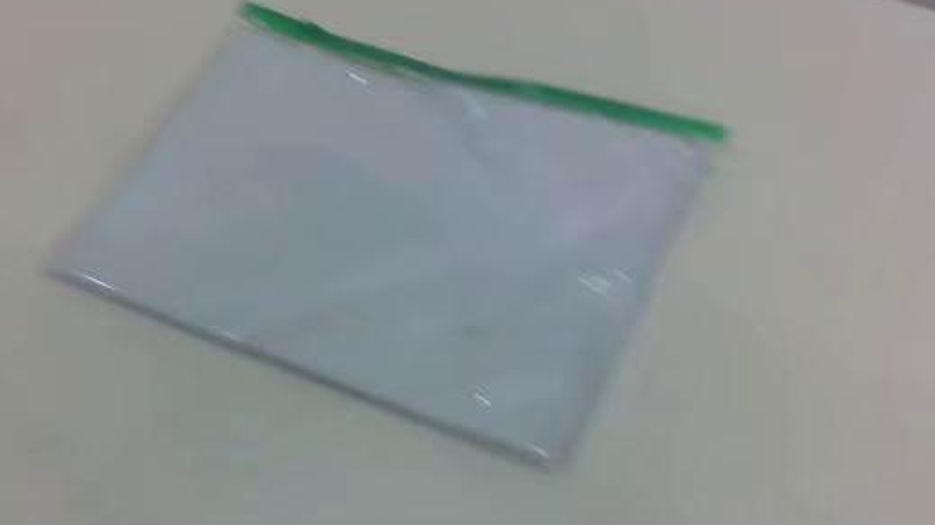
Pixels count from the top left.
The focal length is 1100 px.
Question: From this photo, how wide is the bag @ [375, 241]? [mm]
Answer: 305 mm

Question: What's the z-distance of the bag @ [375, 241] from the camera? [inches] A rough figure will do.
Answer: Its depth is about 25 in.

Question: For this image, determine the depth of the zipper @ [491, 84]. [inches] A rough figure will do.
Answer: It's about 27 in away.

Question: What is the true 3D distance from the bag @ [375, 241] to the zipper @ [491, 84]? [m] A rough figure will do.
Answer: My estimate is 0.13 m.

